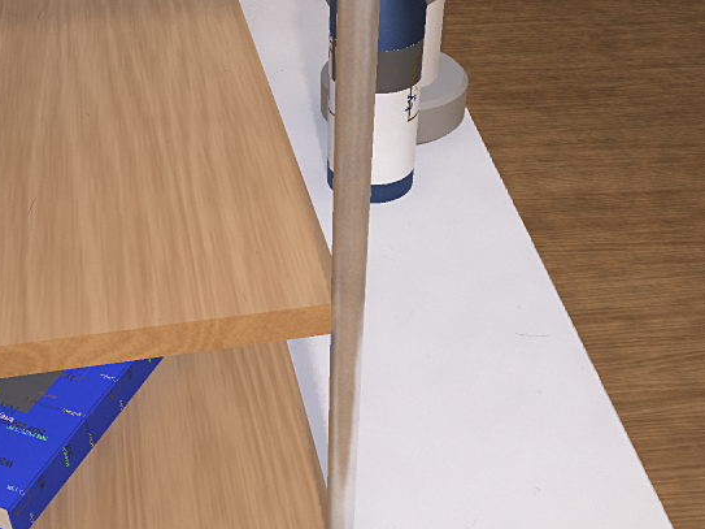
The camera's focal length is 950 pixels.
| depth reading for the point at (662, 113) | 255 centimeters |
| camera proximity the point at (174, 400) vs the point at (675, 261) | the point at (174, 400) |
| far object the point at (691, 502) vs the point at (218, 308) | the point at (691, 502) |
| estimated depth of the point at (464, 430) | 48 centimeters |
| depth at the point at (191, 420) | 46 centimeters |
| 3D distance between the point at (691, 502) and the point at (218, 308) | 137 centimeters |
